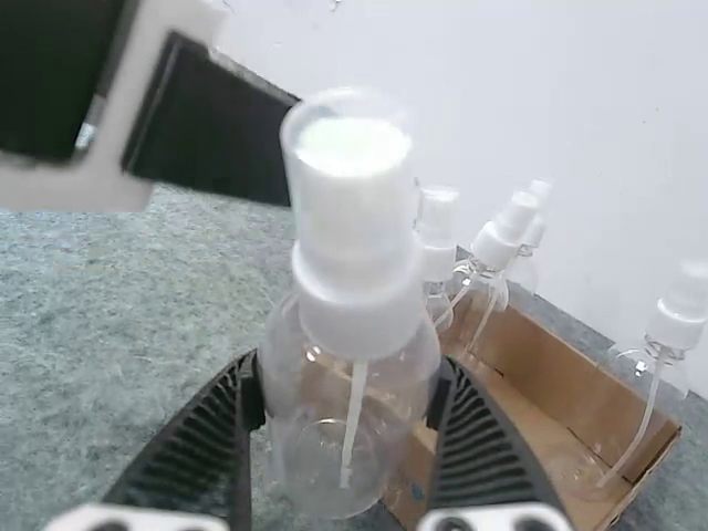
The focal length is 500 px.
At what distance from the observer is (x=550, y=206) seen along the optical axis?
48.5 cm

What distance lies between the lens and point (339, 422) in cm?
11.6

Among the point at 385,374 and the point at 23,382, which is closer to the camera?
the point at 385,374

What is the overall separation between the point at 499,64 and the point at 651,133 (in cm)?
15.5

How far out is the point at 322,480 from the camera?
5.12 inches

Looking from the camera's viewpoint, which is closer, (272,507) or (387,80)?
(272,507)

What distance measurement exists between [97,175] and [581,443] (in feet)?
1.121

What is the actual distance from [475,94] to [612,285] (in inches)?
9.12

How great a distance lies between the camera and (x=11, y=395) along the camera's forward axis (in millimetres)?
247

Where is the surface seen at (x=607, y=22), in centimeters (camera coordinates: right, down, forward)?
(20.4, -20.5, 42.0)

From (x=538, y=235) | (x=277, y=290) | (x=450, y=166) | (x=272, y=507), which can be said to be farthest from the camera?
(x=450, y=166)

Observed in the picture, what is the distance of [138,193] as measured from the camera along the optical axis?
0.080 meters

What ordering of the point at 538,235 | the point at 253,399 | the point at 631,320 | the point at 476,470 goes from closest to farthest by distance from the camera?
the point at 476,470 → the point at 253,399 → the point at 538,235 → the point at 631,320

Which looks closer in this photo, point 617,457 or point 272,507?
point 272,507

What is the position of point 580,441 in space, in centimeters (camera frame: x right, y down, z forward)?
(14.3, 11.6, 33.2)

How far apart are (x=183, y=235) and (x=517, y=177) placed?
0.323 meters

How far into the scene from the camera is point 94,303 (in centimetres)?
31.9

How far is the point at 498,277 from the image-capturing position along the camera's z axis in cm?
28.0

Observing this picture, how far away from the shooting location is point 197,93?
2.93 inches

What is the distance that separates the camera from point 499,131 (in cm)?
50.4

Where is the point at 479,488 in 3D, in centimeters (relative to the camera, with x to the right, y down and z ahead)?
(1.9, 3.8, 8.5)

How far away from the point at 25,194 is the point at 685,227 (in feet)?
1.530

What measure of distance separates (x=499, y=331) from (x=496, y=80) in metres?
0.269
